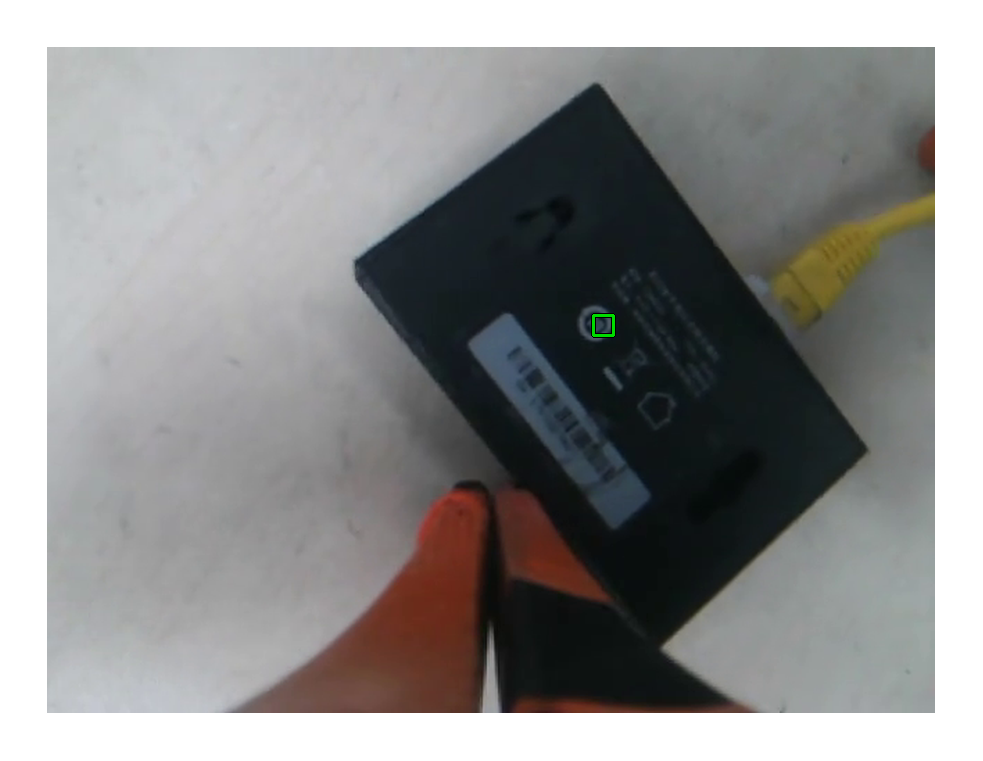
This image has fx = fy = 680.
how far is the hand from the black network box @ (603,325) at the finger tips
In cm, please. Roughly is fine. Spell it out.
four centimetres
